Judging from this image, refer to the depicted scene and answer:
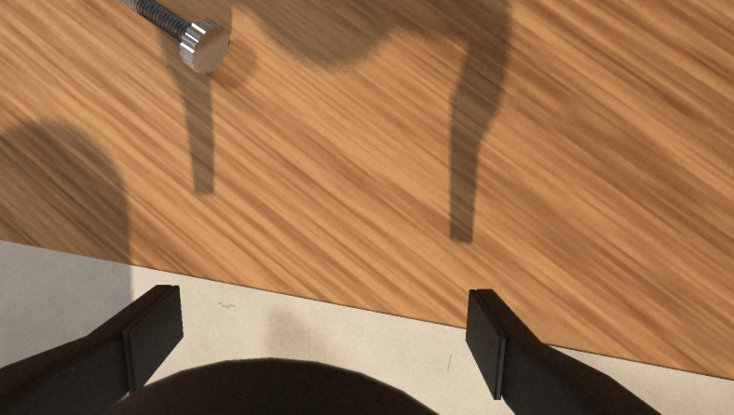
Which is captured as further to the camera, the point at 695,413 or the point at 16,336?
the point at 16,336

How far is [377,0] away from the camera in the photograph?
151mm

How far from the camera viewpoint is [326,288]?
0.502ft

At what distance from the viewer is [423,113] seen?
5.88 inches

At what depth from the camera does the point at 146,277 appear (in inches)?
6.30

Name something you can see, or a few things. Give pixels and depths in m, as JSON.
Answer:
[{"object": "bolt", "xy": [197, 39], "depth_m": 0.138}]

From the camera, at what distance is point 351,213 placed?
152 millimetres

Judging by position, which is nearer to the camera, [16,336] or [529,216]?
[529,216]

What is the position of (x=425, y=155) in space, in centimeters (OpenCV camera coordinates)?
(2.1, -1.9, 14.9)

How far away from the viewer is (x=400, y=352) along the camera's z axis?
0.150 meters

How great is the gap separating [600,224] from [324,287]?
0.333 feet

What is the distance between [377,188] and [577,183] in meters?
0.071

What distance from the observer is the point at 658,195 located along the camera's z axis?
141 mm

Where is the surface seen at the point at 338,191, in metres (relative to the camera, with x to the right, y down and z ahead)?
(-0.011, -0.006, 0.153)

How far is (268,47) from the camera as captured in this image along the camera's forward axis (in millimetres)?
155

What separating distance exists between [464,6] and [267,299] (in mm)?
132

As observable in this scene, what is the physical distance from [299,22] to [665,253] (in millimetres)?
156
